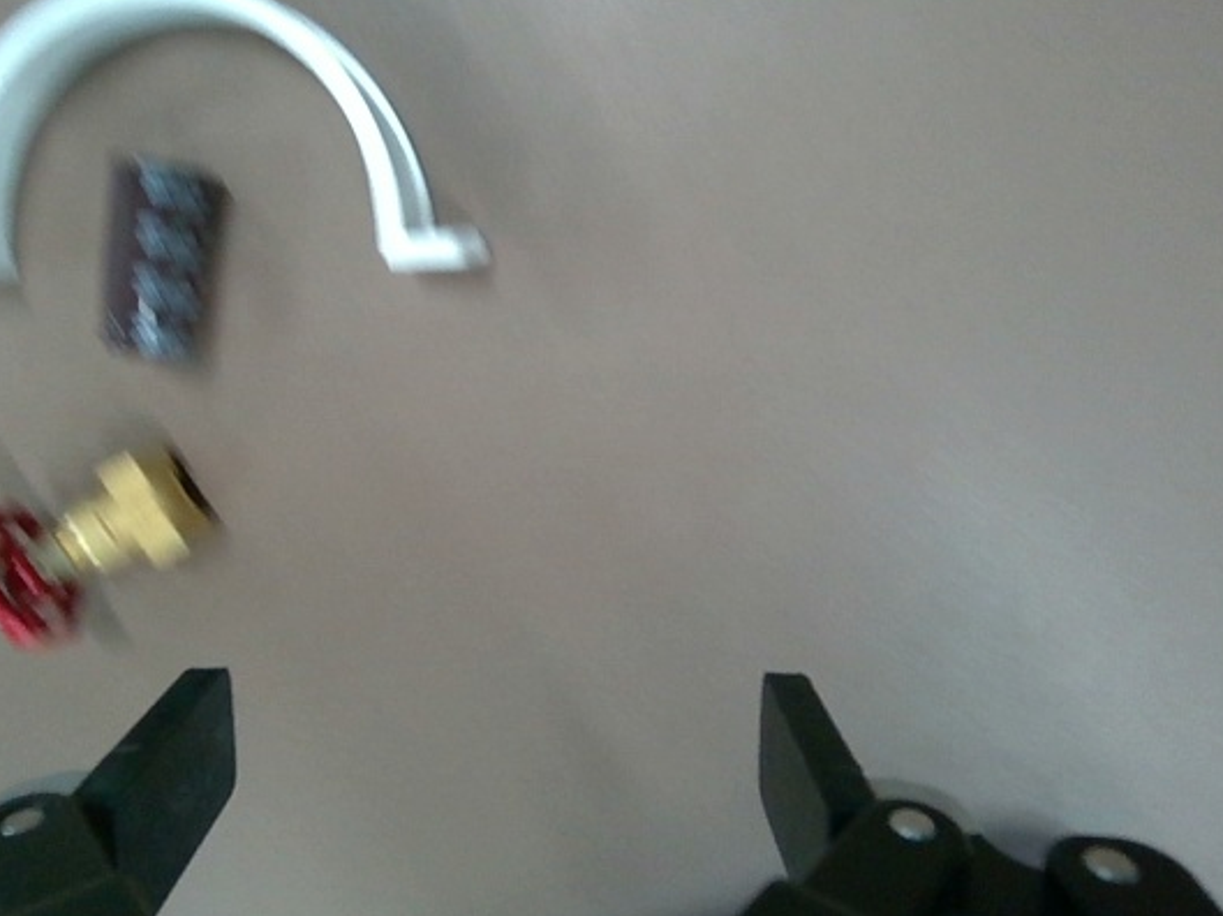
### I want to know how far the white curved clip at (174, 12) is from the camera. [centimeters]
Around 28 cm.

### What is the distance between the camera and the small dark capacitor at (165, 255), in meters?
Looks like 0.28 m.

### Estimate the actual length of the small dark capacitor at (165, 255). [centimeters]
About 6 cm.

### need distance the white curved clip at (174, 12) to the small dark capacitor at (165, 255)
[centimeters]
I get 8 cm.

